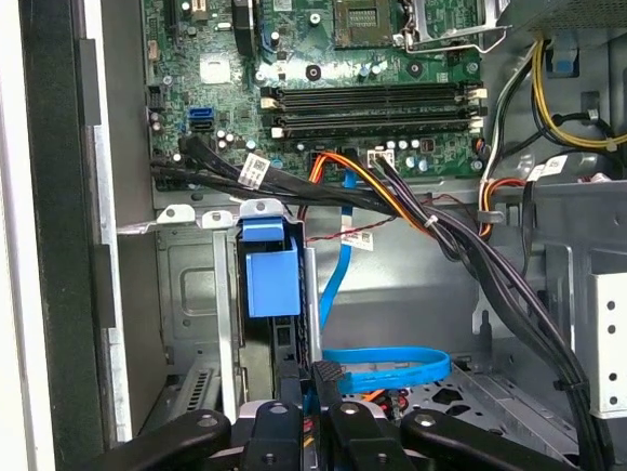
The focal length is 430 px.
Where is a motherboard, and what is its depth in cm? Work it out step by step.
Pixel: (279, 59)
Edge pixels: (146, 64), (479, 64)
Span in pixels = 479 - 146 = 333 px
True span: about 24.4 cm
Depth = focal length * true span / span in pixels = 430 * 24.4 / 333 = 31.5 cm
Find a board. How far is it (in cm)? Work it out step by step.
Pixel: (198, 70)
Edge pixels: (146, 64), (479, 64)
Span in pixels = 479 - 146 = 333 px
True span: about 24.4 cm
Depth = focal length * true span / span in pixels = 430 * 24.4 / 333 = 31.5 cm
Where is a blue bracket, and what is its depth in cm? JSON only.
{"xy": [272, 271], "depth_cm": 17.4}
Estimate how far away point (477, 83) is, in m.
0.31
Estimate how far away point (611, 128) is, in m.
0.33
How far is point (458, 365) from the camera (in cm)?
33.4
